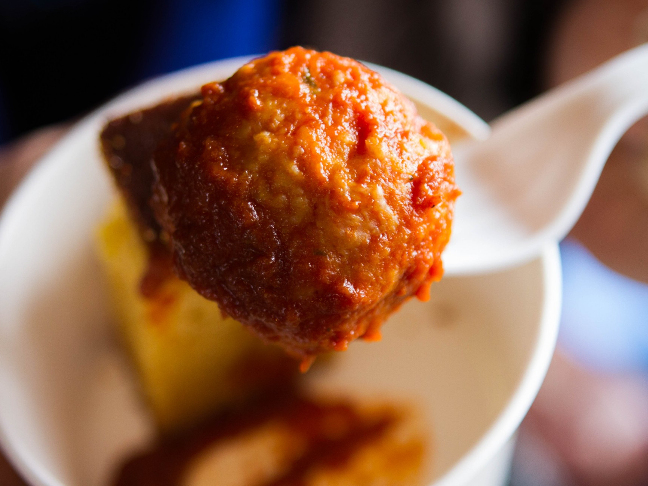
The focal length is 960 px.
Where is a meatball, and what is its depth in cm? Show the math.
Pixel: (306, 200)
Endpoints: (190, 105), (428, 296)
Size in the image = √((428 - 190)² + (296 - 105)²) = 305 px
Actual size ≈ 3.9 cm
Distance = focal length · actual size / size in the image = 960 · 3.9 / 305 = 12.3 cm
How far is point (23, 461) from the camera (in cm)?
14.0
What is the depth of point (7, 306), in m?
0.16
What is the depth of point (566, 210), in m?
0.15
